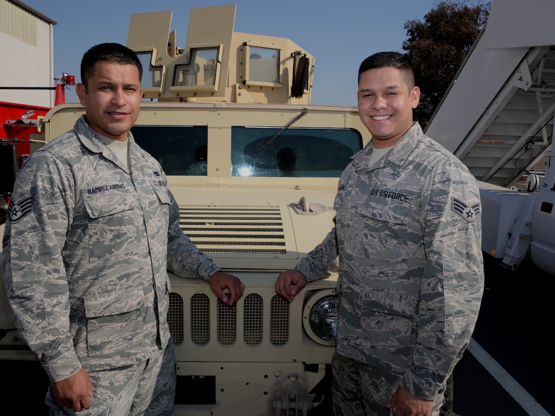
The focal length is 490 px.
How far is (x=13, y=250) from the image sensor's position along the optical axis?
1583 mm

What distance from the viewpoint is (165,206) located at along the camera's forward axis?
2069mm

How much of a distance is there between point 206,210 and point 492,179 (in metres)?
6.40

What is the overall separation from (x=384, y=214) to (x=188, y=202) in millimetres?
1565

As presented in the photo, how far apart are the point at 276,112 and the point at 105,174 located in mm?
2028

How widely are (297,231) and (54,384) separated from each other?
1.44 m

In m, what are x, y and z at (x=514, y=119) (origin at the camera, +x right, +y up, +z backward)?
(3.24, 1.22, -6.77)

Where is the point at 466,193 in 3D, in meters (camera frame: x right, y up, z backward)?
(0.65, 0.05, -1.70)

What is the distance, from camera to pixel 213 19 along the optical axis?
14.7 feet

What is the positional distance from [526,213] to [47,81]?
22.3m

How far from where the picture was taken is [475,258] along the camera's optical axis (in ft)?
5.44

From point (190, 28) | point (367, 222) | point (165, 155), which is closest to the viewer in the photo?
point (367, 222)

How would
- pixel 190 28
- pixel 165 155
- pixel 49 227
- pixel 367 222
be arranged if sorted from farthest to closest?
pixel 190 28, pixel 165 155, pixel 367 222, pixel 49 227

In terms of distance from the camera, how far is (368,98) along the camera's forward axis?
193 cm

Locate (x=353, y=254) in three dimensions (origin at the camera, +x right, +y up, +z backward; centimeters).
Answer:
(30, -18, -196)

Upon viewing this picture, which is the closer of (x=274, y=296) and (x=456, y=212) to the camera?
(x=456, y=212)

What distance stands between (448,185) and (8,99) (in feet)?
66.0

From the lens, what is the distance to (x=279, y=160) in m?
3.63

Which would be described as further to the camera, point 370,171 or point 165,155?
point 165,155

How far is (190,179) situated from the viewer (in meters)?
3.58

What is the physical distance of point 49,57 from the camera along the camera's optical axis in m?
21.9

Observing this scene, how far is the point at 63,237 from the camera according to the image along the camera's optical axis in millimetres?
1675

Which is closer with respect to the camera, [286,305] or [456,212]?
[456,212]
